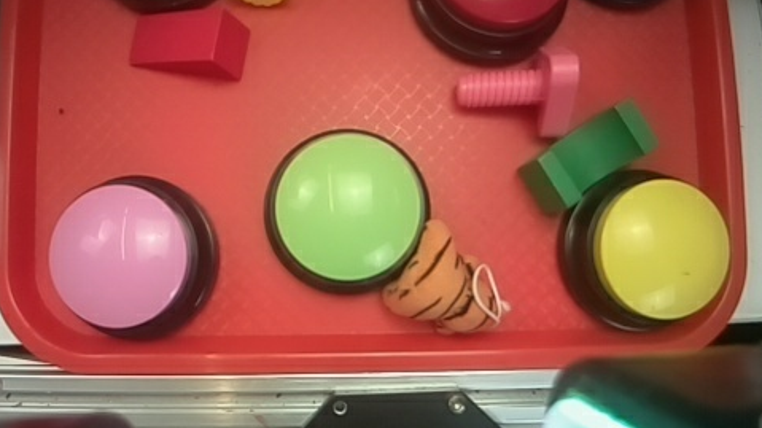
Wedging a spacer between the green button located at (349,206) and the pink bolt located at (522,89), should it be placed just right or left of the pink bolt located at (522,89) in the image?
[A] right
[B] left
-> B
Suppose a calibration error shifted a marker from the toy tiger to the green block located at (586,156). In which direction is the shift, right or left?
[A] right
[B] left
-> A
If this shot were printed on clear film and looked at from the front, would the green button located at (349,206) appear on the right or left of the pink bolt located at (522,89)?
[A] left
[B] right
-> A
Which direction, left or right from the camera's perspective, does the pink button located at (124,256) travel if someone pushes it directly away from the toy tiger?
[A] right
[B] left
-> B
